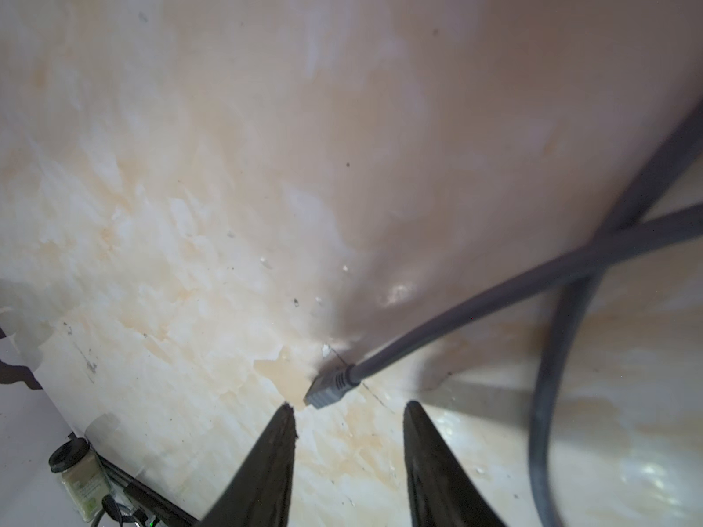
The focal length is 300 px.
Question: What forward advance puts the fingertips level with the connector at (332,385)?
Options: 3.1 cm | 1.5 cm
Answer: 1.5 cm

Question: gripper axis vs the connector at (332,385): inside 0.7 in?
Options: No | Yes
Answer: Yes

